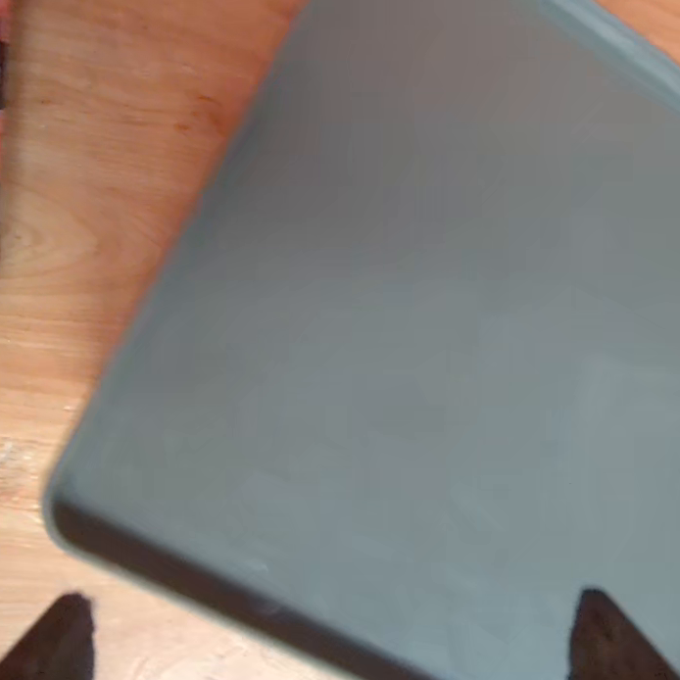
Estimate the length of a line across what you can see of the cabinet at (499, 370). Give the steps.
True size ≈ 20.6 cm
Edges: (336, 671), (668, 59)
Size in the image = √((668 - 336)² + (671 - 59)²) = 696 px
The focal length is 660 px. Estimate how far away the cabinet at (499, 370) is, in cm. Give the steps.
Distance = focal length · true size / size in the image = 660 · 20.6 / 696 = 19.5 cm
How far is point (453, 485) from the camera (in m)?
0.189
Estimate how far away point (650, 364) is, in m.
0.213
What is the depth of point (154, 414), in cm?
16.7
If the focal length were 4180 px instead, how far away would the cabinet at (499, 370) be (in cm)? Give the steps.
Distance = focal length · true size / size in the image = 4180 · 20.6 / 696 = 123.7 cm
